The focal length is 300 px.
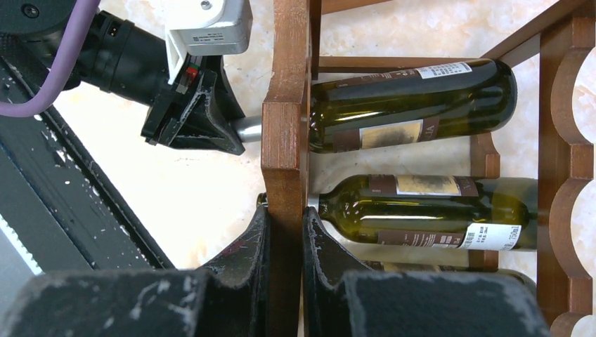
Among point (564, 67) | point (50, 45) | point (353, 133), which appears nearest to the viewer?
point (50, 45)

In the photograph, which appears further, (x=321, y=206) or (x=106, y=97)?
(x=106, y=97)

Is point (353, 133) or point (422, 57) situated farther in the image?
point (422, 57)

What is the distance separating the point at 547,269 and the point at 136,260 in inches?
16.64

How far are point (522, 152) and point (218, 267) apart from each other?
413 millimetres

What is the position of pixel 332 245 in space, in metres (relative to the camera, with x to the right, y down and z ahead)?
(0.011, 0.023, 0.095)

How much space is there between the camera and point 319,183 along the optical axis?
37.5 centimetres

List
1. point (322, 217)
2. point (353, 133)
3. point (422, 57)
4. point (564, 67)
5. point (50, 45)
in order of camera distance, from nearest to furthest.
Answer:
point (50, 45), point (564, 67), point (353, 133), point (322, 217), point (422, 57)

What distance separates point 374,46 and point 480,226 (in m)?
0.239

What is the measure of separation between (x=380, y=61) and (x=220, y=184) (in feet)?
0.792

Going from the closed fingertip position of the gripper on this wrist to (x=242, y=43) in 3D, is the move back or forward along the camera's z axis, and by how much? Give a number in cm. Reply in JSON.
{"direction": "forward", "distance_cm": 4.7}

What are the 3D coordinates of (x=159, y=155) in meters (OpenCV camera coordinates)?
(-0.176, -0.019, 0.386)

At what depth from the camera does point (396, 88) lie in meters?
0.286

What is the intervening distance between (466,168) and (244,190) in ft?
0.898

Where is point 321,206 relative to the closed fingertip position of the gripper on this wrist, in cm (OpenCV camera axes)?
(2.9, 1.7, 17.5)

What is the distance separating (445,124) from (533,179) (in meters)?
0.097

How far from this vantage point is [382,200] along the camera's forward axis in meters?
0.295

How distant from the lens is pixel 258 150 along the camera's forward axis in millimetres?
380

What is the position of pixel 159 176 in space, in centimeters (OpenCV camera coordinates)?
(-17.7, 0.8, 38.6)

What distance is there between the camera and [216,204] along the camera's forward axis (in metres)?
0.381

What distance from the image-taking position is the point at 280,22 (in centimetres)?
13.7

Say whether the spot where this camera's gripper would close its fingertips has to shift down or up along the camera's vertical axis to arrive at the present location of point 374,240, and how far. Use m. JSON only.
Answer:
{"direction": "down", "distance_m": 0.049}

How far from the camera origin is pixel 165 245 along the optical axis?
15.11 inches

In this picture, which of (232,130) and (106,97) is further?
(106,97)

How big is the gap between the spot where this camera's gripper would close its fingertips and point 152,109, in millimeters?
163

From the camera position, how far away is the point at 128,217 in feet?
1.271

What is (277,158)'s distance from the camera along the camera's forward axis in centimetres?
11.3
